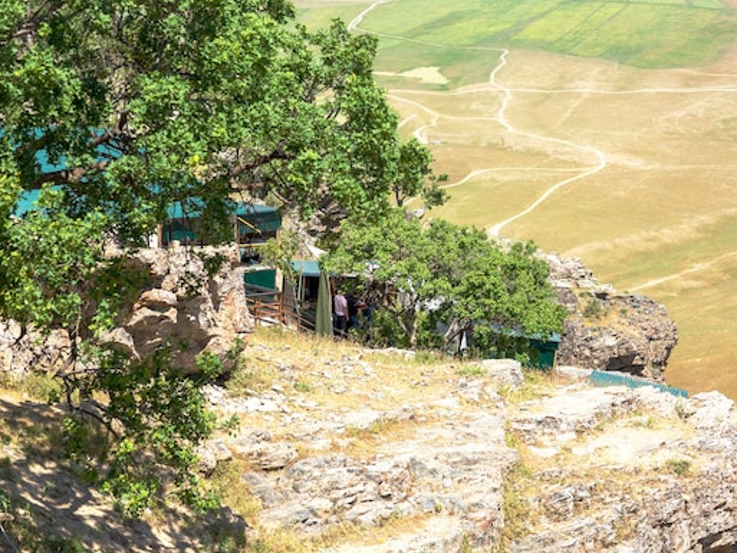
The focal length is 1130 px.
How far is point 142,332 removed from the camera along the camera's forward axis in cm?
2516

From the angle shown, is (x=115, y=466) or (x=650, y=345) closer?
(x=115, y=466)

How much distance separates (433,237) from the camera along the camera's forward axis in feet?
160

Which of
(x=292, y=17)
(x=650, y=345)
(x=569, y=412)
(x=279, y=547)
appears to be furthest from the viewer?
(x=650, y=345)

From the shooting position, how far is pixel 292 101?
19.5 metres

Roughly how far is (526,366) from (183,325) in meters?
20.1

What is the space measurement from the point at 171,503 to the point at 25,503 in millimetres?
3721

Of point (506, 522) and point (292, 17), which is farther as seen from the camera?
point (292, 17)

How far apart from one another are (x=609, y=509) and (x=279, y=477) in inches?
295

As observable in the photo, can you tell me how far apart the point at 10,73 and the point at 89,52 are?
2.46 metres

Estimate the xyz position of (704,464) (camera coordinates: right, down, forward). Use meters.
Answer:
(8.21, 4.60, 27.43)

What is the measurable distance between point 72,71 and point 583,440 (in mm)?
15709

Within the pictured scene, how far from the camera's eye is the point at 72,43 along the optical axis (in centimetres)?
1925

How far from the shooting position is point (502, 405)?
2973 cm

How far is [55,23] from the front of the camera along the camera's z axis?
18.9m

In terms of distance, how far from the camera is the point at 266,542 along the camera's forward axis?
21692mm

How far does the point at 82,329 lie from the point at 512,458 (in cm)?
995

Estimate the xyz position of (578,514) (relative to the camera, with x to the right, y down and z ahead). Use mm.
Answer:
(4664, 5303, 25004)

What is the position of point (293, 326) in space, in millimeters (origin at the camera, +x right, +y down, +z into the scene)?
(-2800, 1886, 42266)

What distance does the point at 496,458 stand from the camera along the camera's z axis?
82.8 feet

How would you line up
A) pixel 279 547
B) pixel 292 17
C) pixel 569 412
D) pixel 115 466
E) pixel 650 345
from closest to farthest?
pixel 115 466
pixel 279 547
pixel 569 412
pixel 292 17
pixel 650 345

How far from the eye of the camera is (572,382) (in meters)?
36.8

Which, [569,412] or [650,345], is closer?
[569,412]
